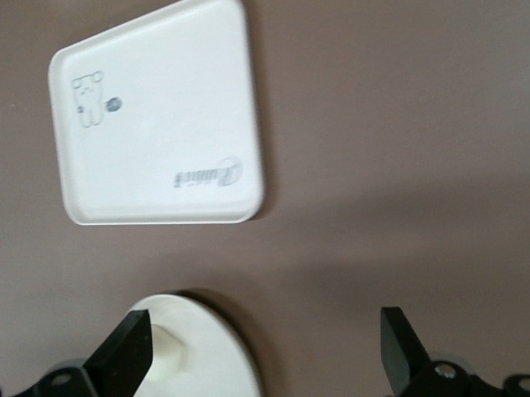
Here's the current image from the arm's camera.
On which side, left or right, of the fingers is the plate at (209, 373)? Left
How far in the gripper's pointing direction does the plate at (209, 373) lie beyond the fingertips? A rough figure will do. Around 23 centimetres
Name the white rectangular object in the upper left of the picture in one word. Tray
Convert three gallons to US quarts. 12 quarts
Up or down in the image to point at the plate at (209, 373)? Down
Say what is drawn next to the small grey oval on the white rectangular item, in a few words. a cartoon bear
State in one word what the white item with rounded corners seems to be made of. Plastic
